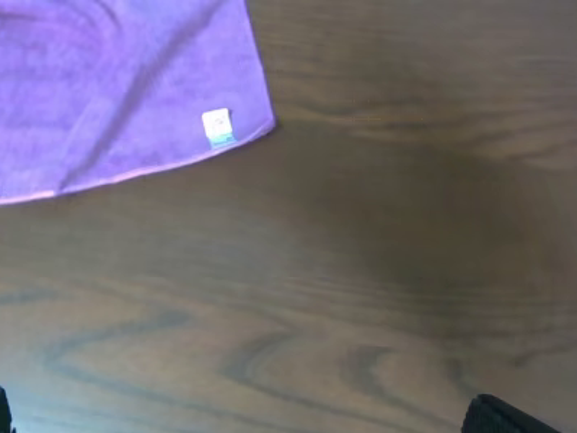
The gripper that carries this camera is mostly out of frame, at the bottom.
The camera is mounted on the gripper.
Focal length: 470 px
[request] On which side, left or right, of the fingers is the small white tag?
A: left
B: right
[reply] A: left
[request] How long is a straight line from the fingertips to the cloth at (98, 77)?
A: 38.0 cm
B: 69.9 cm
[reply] A: 38.0 cm
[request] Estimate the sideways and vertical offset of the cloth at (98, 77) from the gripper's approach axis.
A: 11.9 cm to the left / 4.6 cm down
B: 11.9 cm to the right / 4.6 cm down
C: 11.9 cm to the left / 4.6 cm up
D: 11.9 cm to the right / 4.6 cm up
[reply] C: 11.9 cm to the left / 4.6 cm up
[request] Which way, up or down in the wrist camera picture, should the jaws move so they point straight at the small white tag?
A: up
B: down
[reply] A: up
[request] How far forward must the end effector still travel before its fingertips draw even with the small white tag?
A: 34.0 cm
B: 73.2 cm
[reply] A: 34.0 cm
